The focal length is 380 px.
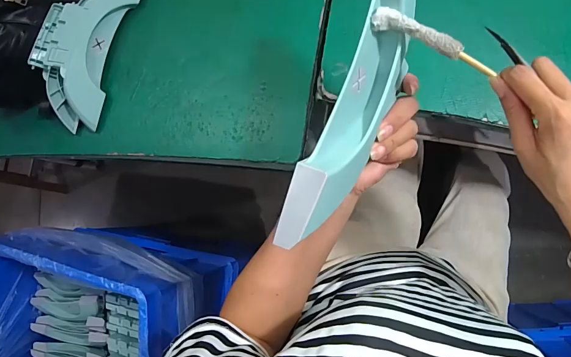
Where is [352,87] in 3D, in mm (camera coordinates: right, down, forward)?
(48, -69, 273)

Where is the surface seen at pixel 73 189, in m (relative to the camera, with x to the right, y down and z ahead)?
(-0.868, 0.002, 1.367)

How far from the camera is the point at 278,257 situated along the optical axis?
14.44 inches

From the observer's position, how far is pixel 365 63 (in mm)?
278

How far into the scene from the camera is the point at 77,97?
0.487m

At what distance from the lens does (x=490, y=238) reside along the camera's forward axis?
22.69 inches

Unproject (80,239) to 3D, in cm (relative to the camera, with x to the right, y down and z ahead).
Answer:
(-45.0, 10.9, 72.3)

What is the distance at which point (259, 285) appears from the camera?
1.204 feet

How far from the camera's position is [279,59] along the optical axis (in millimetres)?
472

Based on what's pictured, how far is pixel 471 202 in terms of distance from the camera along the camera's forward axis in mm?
617

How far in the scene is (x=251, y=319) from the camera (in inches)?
14.24

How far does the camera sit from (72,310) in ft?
2.458
